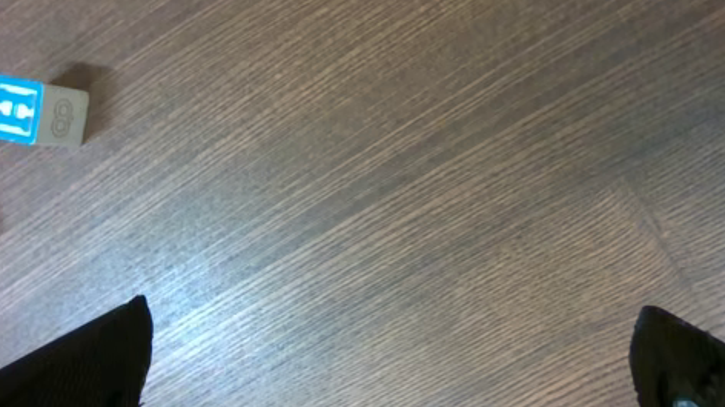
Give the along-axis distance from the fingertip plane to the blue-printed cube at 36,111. 15.1 centimeters.
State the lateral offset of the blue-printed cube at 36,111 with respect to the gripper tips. Left: 17.3 centimeters.
